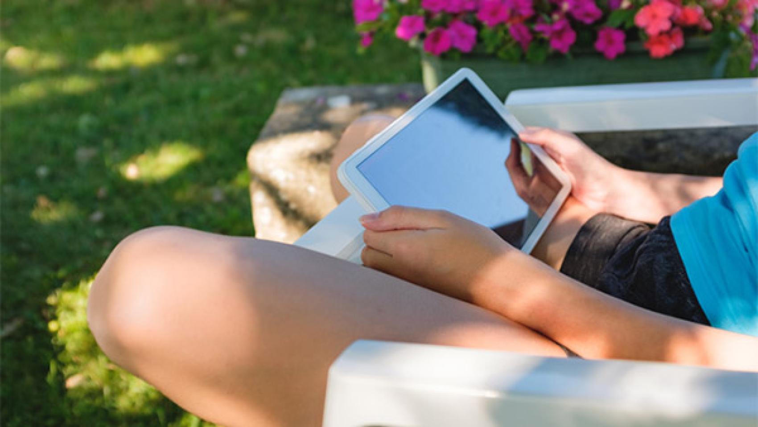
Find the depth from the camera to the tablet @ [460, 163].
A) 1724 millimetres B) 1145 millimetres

B

